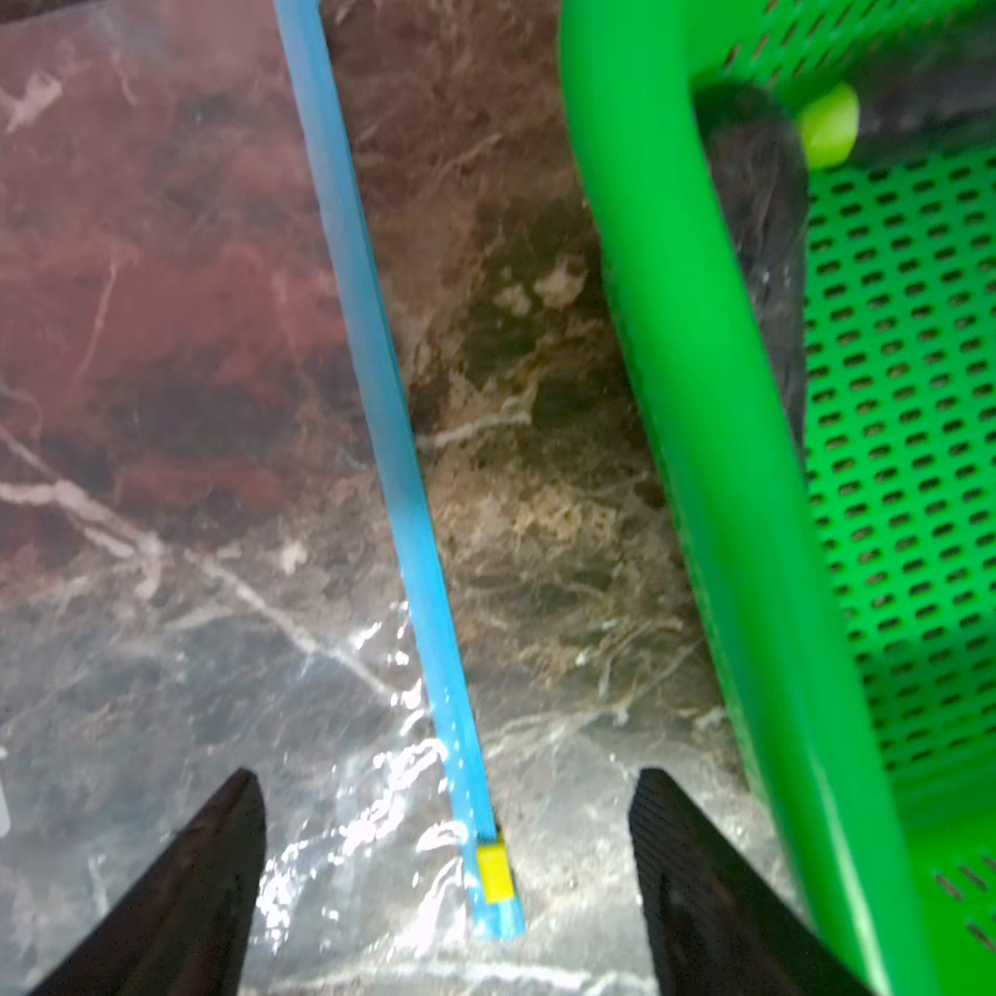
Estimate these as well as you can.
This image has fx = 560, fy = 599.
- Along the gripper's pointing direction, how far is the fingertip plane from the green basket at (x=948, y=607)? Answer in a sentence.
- Looking down the gripper's axis, the fingertips are behind the green basket at (x=948, y=607) by 2.7 in.
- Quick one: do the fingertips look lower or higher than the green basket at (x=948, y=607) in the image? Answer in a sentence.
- The fingertips are lower in the image.
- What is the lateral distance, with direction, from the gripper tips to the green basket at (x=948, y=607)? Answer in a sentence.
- Centering the tool tip on the green basket at (x=948, y=607) calls for a sideways translation of 5.9 in right.
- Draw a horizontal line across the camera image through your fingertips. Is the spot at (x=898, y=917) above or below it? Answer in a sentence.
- The spot at (x=898, y=917) appears below the fingertips in the camera image.
